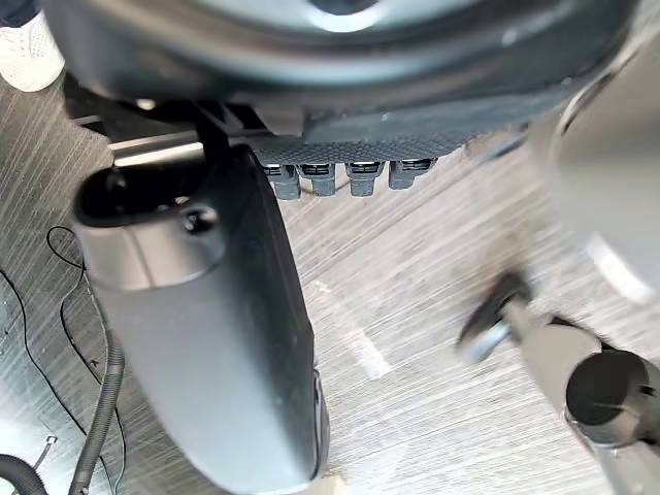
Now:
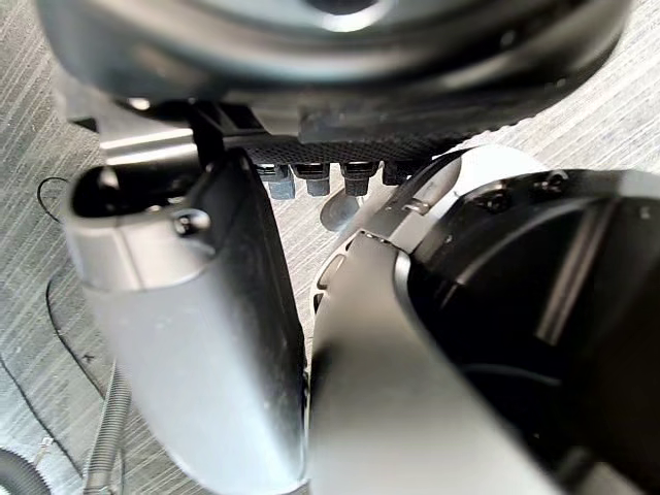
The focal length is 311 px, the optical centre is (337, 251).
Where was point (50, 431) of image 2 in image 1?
[70, 412]
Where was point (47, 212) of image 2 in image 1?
[55, 253]
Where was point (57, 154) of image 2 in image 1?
[60, 207]
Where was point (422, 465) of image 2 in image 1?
out of view
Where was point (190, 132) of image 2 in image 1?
moved
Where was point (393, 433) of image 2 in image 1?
out of view
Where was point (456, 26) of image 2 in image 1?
on the gripper
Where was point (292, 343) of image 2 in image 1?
on the gripper
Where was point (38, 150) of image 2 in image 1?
[46, 202]
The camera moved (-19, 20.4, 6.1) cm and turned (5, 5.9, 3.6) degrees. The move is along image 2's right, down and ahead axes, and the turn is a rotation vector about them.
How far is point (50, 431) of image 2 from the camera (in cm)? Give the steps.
In image 1: (70, 412)
Lens distortion: too large to triangulate
Estimated depth ≈ 85.8 cm
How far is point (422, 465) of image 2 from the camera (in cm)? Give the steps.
In image 1: out of view, so can't triangulate
Estimated depth ≈ 4.5 cm
